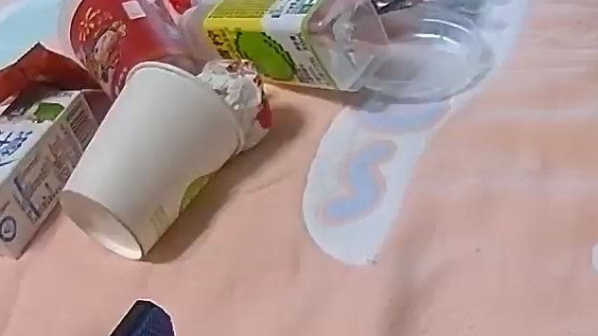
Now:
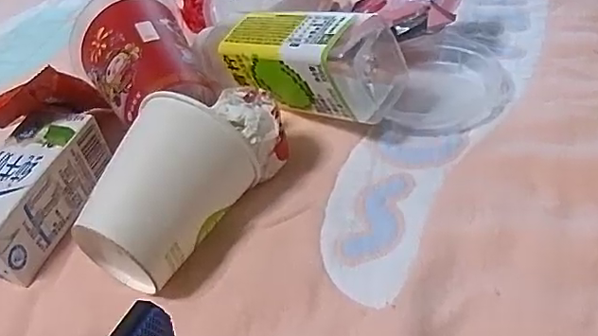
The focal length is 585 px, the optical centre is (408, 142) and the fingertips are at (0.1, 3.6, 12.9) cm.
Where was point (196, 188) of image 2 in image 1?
[181, 154]
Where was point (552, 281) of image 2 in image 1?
[533, 240]
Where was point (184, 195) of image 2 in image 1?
[169, 160]
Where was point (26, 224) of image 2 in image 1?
[16, 197]
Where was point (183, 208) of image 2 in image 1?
[169, 173]
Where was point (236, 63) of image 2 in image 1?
[220, 38]
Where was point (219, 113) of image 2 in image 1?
[203, 81]
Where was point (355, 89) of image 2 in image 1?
[336, 59]
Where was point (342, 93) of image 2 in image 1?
[324, 62]
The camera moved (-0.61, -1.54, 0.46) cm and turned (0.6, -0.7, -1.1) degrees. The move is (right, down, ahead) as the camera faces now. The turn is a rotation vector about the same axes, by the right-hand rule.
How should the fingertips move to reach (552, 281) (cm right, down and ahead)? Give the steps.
Same point in image 1: (533, 240)
Lens distortion: too large to triangulate
Depth: about 25.5 cm
Right of the camera: about 6.5 cm
Down from the camera: about 6.3 cm
From the fingertips = (right, down, depth) - fingertips = (6.5, 6.3, 25.5) - (0.1, 3.6, 12.9) = (6.4, 2.7, 12.6) cm
Between the fingers? no
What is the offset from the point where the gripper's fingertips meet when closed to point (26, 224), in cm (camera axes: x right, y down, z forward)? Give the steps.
Same point in image 1: (16, 197)
Lens distortion: too large to triangulate
Depth: about 26.6 cm
Right of the camera: about -20.8 cm
Down from the camera: about 4.5 cm
From the fingertips = (right, down, depth) - fingertips = (-20.8, 4.5, 26.6) - (0.1, 3.6, 12.9) = (-20.9, 0.9, 13.7) cm
Between the fingers? no
